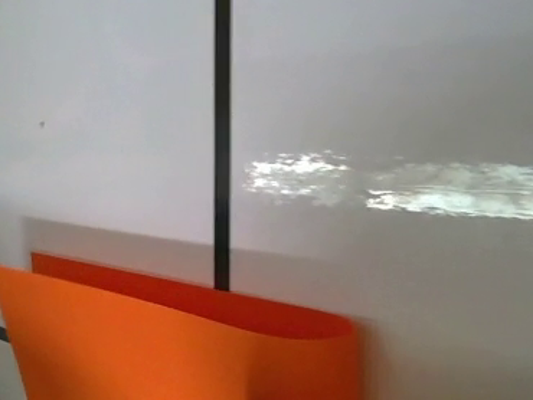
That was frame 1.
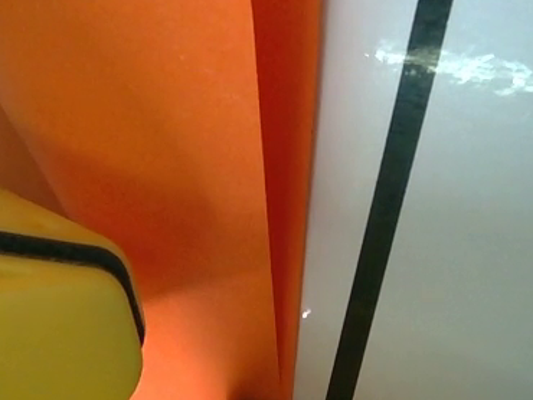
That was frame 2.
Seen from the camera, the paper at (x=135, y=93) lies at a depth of 3.2 in.
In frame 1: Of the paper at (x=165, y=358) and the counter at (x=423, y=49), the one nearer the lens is the counter.
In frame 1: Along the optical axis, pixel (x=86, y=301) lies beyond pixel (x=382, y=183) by 1.4 in.
